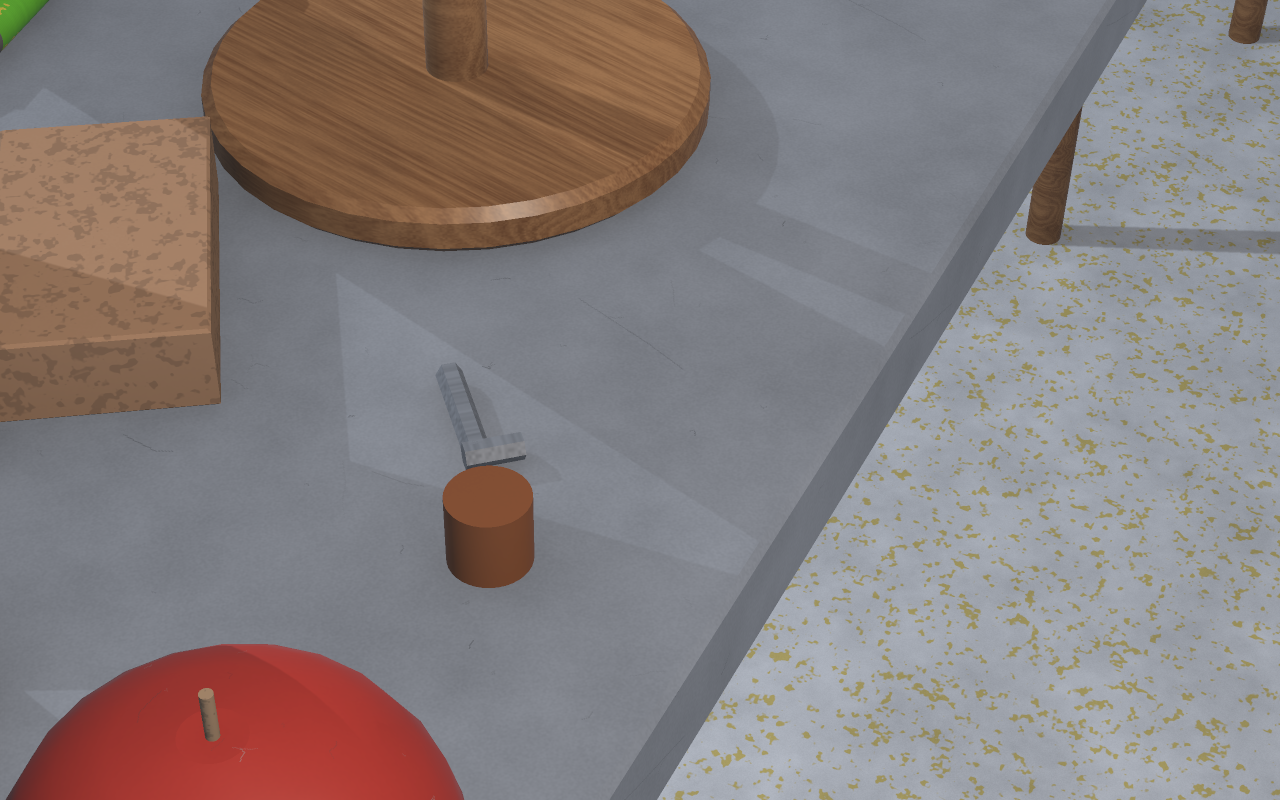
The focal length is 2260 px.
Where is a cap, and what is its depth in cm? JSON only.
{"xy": [489, 526], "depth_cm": 49.1}
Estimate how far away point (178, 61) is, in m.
0.666
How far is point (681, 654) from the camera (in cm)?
49.0
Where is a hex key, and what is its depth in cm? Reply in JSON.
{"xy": [472, 424], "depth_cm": 53.7}
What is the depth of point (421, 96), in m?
0.629
